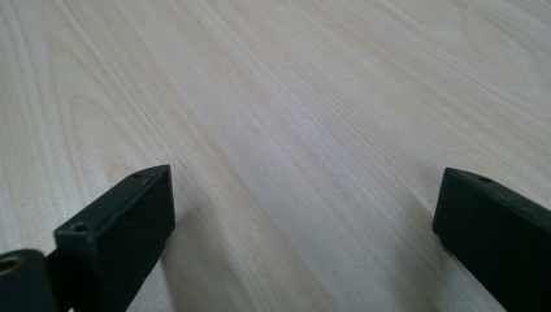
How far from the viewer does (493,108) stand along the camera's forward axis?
121mm

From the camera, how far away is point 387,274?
0.297ft

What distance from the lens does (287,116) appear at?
0.119 m

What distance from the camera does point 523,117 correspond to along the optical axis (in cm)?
11.9

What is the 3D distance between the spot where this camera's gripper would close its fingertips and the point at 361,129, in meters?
0.032

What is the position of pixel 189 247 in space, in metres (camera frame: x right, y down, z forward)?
(-0.029, 0.031, 0.095)

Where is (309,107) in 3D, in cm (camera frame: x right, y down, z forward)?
(1.5, -2.1, 12.1)

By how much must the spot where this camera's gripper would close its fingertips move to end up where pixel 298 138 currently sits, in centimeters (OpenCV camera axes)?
(0.0, -1.4, 0.2)

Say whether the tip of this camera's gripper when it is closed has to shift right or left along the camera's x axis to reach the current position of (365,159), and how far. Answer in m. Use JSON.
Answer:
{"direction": "right", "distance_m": 0.026}

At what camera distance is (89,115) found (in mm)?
120

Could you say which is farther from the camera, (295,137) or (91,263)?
(295,137)

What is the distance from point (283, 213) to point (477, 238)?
0.056 metres

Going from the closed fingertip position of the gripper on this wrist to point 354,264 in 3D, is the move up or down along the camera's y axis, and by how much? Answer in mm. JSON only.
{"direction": "down", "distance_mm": 29}

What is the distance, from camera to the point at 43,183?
106 millimetres

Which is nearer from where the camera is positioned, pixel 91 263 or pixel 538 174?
pixel 91 263

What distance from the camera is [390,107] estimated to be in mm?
121

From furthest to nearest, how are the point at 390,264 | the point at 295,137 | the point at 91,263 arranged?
the point at 295,137 → the point at 390,264 → the point at 91,263

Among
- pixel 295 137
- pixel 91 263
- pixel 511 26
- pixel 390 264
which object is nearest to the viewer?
pixel 91 263

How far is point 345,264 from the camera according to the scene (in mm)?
92

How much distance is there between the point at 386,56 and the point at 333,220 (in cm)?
8.6

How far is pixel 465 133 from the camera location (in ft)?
0.378

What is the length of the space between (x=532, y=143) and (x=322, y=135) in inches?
3.32

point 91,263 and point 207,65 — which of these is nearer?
point 91,263

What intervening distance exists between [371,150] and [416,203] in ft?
0.084

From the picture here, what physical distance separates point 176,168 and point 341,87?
78 millimetres

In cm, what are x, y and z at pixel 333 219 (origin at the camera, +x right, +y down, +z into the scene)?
(2.0, 2.2, 9.9)

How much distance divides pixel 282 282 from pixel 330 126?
62 mm
